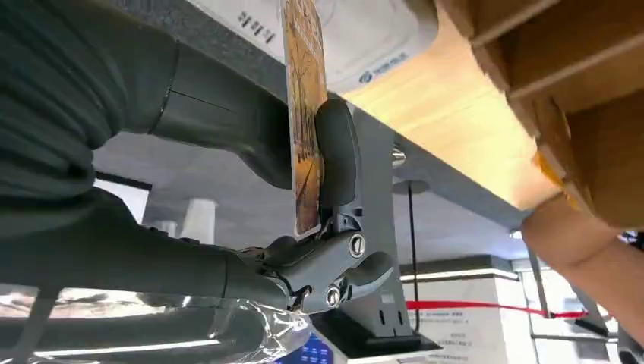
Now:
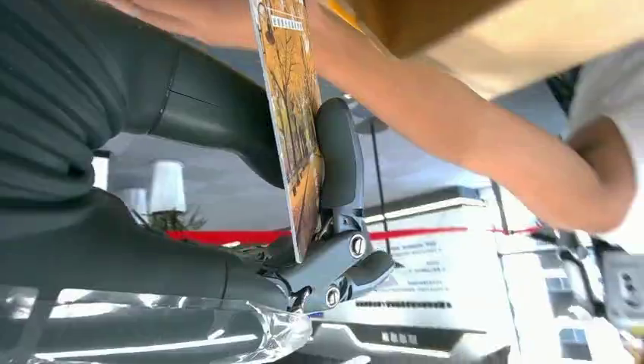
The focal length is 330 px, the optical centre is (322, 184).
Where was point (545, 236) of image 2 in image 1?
[589, 324]
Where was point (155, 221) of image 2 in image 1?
hidden
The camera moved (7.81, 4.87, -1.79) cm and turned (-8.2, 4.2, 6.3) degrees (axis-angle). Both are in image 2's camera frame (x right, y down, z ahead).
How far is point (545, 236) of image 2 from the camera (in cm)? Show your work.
Match in image 1: (589, 324)
Lens distortion: small
Without the rotation = (589, 324) rotated by (8.2, -4.2, -6.3) degrees = (551, 240)
Shift in x = 551 - 545 = 6 px, too small to triangulate
Depth ≈ 309.6 cm
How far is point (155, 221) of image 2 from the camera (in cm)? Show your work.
Match in image 1: hidden, so can't triangulate
Depth ≈ 287.6 cm
